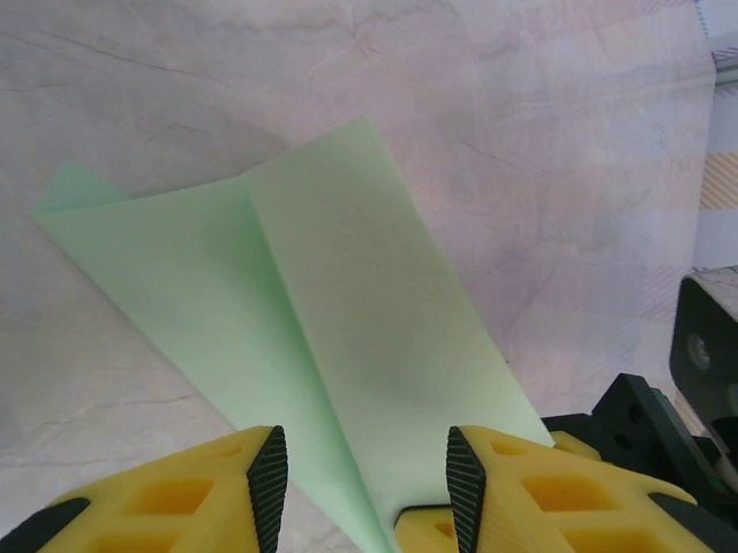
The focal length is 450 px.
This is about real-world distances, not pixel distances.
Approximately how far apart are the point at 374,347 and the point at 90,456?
8.2cm

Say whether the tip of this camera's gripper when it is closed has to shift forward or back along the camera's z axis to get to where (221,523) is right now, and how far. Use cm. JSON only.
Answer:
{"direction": "back", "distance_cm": 3.6}

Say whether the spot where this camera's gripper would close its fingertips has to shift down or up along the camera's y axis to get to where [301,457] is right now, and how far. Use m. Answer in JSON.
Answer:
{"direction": "down", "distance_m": 0.027}

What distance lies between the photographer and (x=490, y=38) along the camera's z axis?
226mm

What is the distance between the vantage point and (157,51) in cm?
11.7

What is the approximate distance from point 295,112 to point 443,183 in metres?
0.084

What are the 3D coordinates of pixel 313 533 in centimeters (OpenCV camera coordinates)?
(-1.8, 9.6, 16.8)

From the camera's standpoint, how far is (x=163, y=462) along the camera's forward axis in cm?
7.3

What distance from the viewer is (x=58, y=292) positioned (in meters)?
0.106

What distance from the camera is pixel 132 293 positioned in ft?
0.385

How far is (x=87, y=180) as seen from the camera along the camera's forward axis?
0.109 m

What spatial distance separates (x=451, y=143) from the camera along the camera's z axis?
20.9 centimetres

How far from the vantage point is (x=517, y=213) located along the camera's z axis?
258mm

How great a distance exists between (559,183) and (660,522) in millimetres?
272

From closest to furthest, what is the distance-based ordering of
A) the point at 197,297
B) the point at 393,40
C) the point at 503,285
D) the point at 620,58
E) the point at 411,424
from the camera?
the point at 197,297, the point at 411,424, the point at 393,40, the point at 503,285, the point at 620,58

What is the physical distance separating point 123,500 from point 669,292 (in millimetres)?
613

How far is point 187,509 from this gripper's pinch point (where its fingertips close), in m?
0.036

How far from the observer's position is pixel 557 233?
0.298 m

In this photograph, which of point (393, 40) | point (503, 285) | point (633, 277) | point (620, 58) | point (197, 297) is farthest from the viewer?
point (633, 277)

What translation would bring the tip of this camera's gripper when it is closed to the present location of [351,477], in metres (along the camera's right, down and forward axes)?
(-0.005, 0.039, 0.075)

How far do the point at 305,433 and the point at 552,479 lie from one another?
0.327 feet

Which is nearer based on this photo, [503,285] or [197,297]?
[197,297]

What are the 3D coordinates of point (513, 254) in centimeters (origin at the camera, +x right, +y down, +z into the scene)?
(8.6, -1.4, 25.8)

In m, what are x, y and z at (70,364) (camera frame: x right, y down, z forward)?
(-0.071, 0.021, 0.109)

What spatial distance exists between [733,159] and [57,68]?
0.808 m

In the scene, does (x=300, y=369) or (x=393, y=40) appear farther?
(x=393, y=40)

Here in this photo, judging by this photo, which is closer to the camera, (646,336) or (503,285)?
(503,285)
